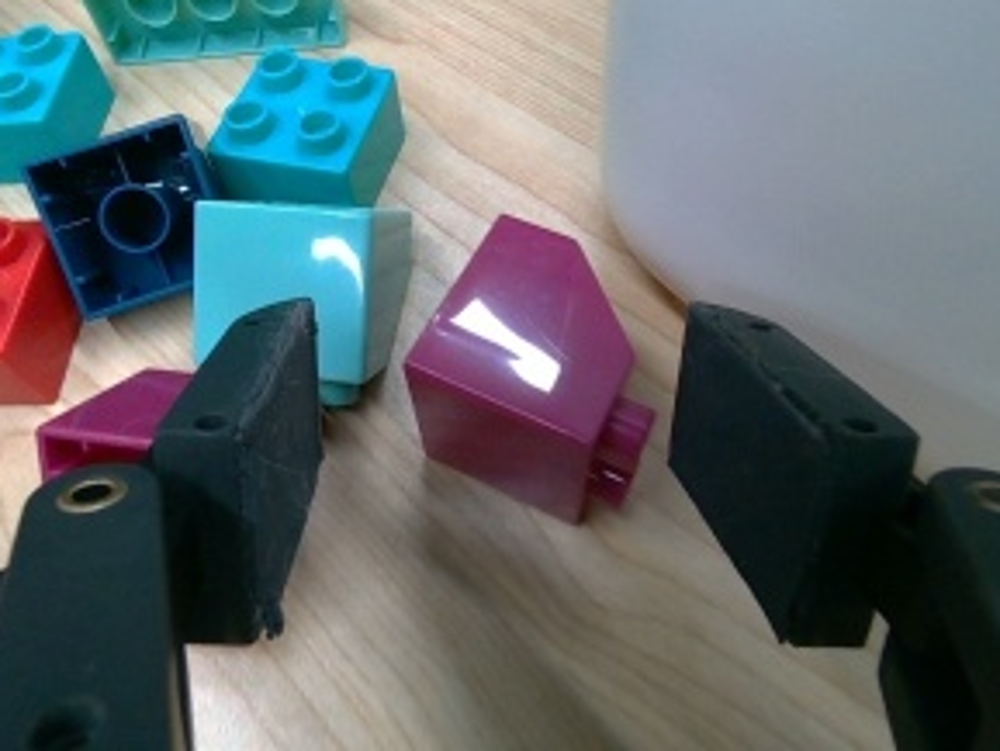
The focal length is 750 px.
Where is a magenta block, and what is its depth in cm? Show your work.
Location: (517, 365)
Edges: (435, 317), (650, 419)
Size in the image = sqrt((650 - 435)^2 + (419 - 317)^2) = 238 px
Real size: about 3.3 cm
Depth = focal length * real size / size in the image = 750 * 3.3 / 238 = 10.4 cm
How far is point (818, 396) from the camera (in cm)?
7.3
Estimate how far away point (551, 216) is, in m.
0.16
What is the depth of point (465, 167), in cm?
17.0
